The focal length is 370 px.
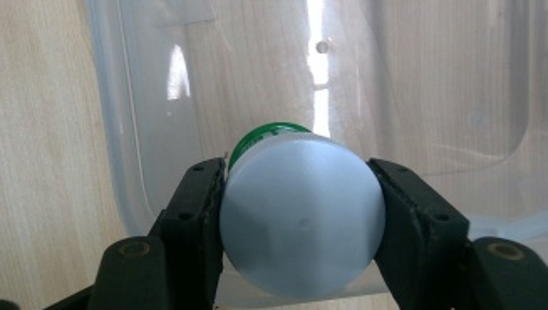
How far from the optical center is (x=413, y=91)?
19.1 centimetres

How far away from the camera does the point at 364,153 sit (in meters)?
0.194

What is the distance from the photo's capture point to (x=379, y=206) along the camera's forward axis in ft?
0.287

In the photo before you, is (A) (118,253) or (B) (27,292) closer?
(A) (118,253)

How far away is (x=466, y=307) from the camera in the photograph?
0.069 meters

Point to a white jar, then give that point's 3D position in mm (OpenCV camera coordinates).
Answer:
(300,222), at (6, 16, 86)

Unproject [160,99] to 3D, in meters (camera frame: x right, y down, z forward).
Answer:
(-0.058, -0.028, 0.184)

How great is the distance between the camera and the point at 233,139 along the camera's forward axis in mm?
188

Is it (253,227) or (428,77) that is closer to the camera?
(253,227)

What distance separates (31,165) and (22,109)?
0.028 meters

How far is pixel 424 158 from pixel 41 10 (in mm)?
209

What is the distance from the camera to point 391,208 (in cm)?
8.6

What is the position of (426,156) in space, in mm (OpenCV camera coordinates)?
(81, 1, 196)

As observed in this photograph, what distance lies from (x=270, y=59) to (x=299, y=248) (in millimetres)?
121

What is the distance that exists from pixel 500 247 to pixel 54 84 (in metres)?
0.197

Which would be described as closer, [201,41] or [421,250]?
[421,250]

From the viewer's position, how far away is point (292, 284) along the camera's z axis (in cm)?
8.8

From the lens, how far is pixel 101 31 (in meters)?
0.179
